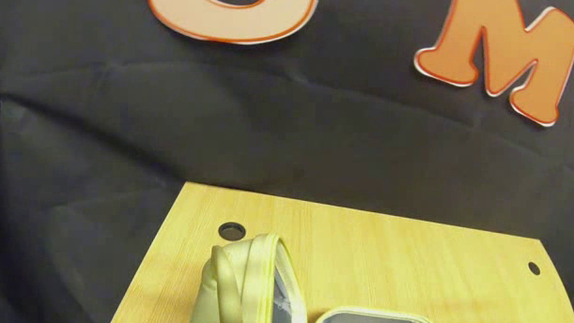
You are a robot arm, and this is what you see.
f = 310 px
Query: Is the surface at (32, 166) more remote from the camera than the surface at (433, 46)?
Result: yes
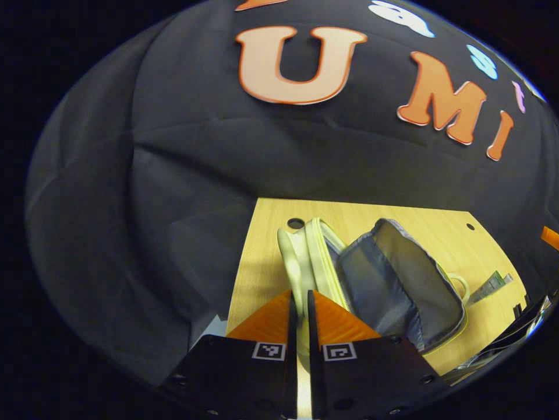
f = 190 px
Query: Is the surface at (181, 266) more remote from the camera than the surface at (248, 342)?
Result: yes
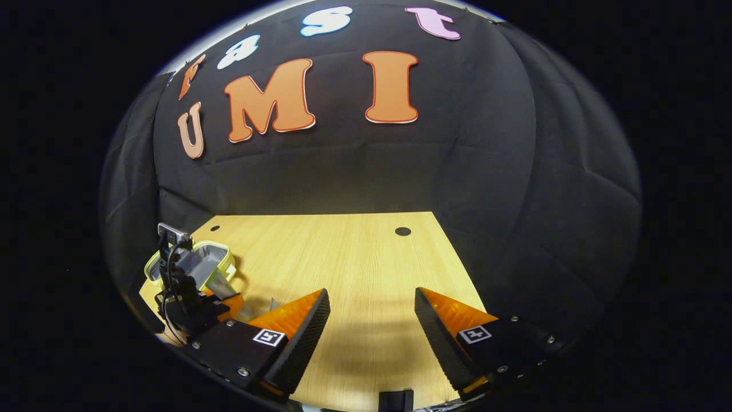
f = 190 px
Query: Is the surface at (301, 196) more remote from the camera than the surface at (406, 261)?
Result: yes
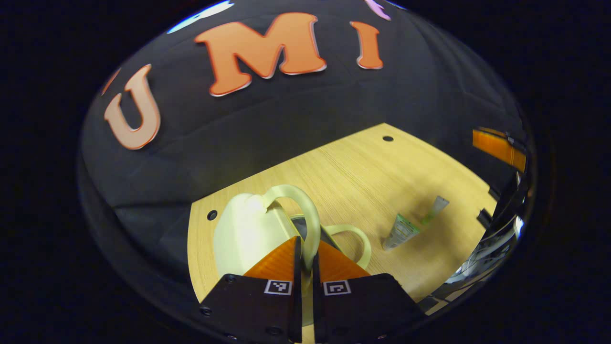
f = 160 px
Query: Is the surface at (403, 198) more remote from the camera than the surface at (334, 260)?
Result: yes
